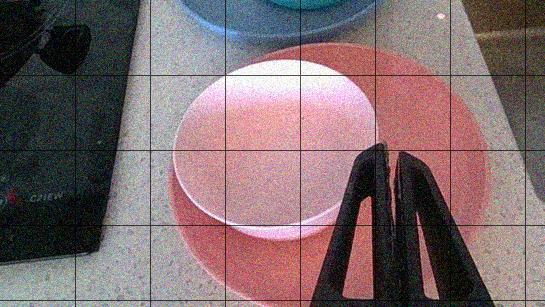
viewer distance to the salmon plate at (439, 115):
31 cm
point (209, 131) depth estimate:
30 cm
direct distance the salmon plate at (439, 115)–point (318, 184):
10 cm
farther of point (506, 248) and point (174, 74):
Point (174, 74)
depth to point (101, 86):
38 cm
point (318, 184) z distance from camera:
29 cm
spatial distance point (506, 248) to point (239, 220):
17 cm
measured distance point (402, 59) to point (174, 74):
18 cm
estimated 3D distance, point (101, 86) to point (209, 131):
13 cm
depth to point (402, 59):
33 cm
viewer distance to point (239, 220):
27 cm
